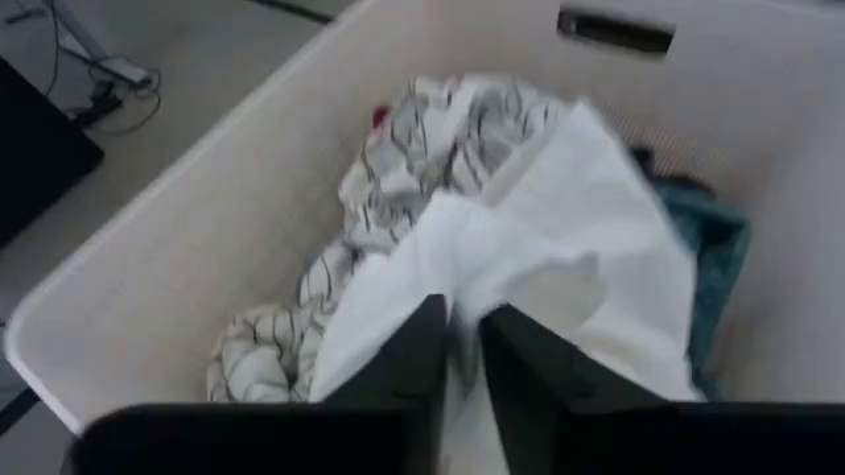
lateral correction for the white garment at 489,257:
7 millimeters to the right
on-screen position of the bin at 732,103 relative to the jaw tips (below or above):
above
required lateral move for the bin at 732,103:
right
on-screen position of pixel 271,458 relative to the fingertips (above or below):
below
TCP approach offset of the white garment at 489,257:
10 millimeters
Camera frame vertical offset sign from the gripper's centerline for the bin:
up
